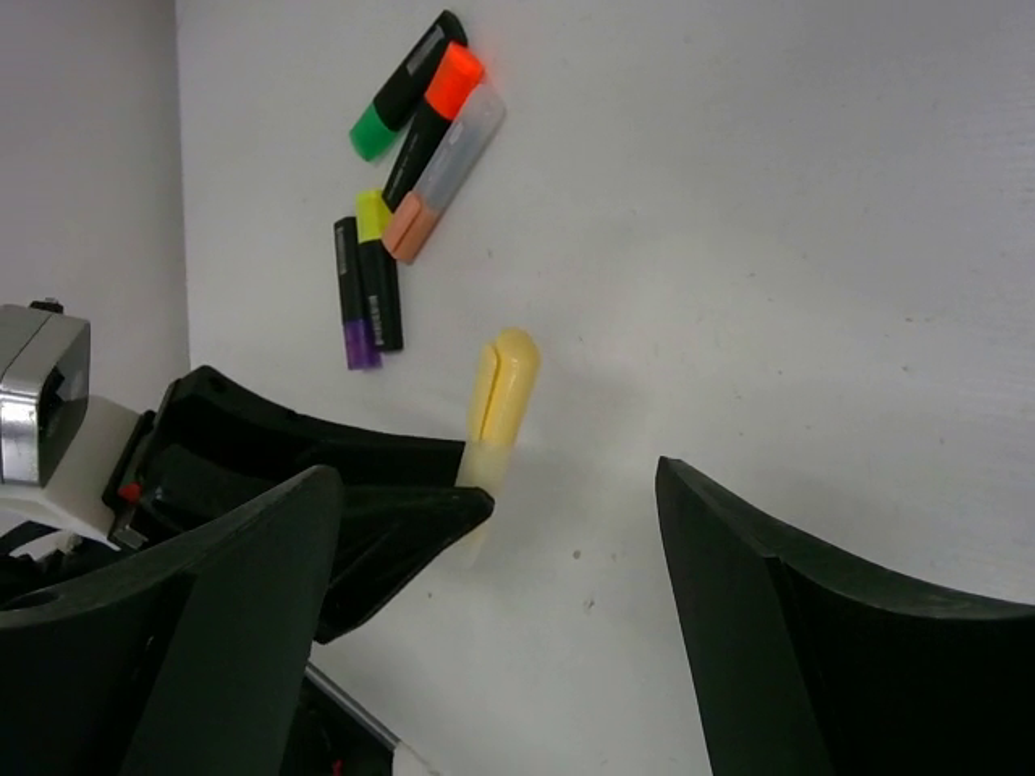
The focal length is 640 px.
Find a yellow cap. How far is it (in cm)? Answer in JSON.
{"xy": [372, 210], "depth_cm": 41.0}
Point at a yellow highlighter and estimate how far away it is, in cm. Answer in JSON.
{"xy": [508, 367], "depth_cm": 22.4}
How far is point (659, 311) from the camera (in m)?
0.292
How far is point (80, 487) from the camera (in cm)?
20.3
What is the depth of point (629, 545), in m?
0.318
